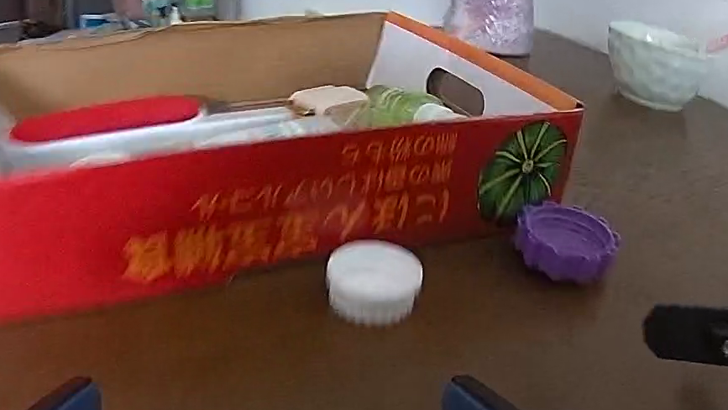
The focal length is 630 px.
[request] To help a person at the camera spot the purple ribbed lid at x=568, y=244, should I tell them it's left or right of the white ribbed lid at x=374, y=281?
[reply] Right.
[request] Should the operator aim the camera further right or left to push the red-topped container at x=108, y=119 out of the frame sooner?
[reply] Right.
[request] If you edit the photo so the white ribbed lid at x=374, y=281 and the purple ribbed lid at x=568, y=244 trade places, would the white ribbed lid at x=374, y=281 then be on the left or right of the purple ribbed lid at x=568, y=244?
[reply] Right.
